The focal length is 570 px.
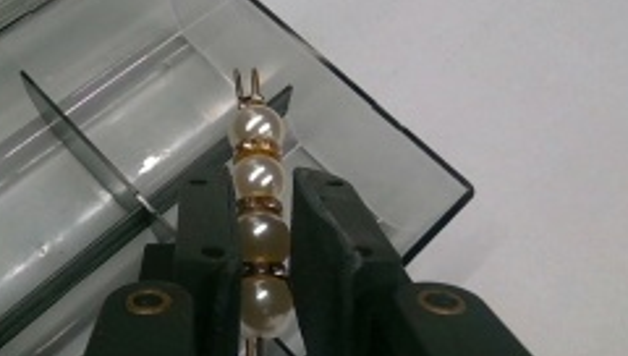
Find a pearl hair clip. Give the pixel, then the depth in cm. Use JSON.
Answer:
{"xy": [257, 234], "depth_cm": 10.1}

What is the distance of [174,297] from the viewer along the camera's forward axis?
7.2cm

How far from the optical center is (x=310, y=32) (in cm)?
22.2

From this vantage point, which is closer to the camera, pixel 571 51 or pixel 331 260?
pixel 331 260

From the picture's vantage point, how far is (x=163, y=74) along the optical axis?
0.201m

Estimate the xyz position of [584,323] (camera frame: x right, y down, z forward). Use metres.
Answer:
(0.086, 0.047, 0.195)

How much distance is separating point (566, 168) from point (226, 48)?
128mm

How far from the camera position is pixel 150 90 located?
0.197 m

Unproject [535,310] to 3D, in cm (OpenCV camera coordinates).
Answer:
(7.0, 4.3, 19.3)

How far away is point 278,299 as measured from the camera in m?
0.099

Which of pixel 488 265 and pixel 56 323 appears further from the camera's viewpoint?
pixel 488 265

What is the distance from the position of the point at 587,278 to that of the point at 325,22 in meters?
0.129

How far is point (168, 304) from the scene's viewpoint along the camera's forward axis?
0.230 feet

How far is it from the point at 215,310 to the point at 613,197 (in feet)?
0.598

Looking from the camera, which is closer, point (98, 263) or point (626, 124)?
point (98, 263)

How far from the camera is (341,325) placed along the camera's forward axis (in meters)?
0.083

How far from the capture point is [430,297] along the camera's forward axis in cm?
7.9

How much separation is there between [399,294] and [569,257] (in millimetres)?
146
